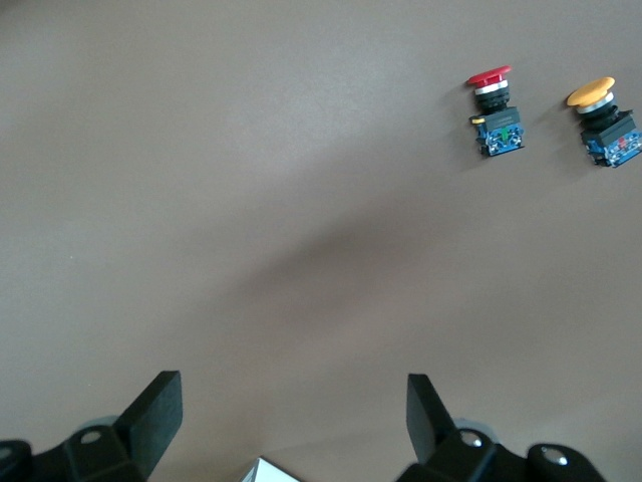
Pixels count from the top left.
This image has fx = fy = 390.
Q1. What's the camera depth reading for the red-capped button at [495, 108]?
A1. 37.1 centimetres

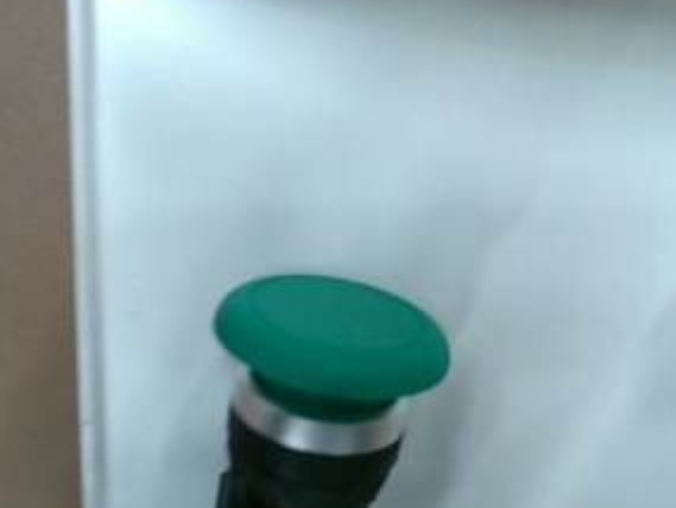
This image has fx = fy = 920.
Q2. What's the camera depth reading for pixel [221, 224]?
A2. 16.1 centimetres

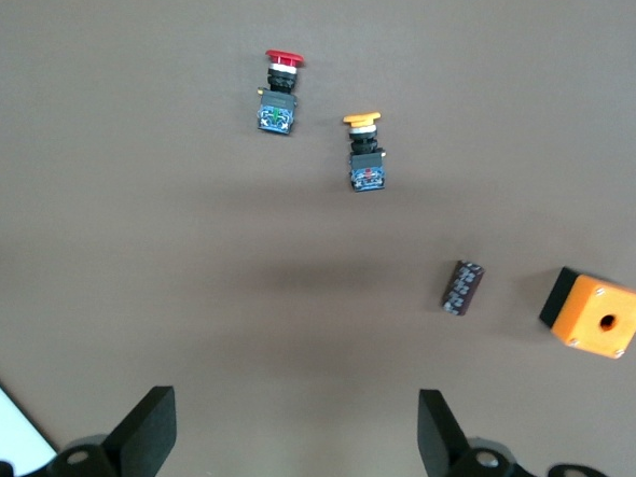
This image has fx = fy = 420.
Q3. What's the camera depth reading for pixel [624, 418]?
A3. 57.2 centimetres

